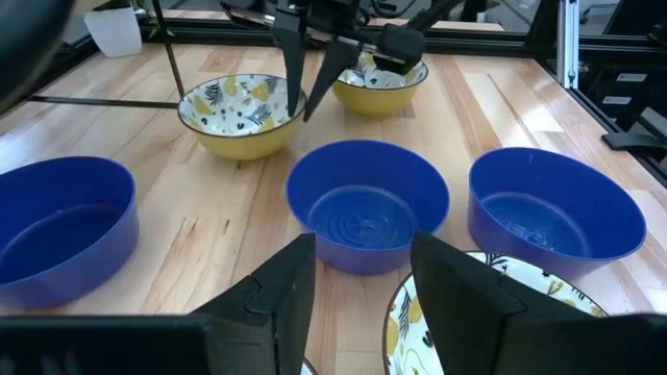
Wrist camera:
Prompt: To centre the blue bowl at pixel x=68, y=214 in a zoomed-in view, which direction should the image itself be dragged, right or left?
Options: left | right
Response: right

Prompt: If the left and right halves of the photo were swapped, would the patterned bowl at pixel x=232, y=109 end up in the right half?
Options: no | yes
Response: yes

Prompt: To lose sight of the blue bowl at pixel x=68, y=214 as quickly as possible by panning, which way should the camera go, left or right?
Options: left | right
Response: right

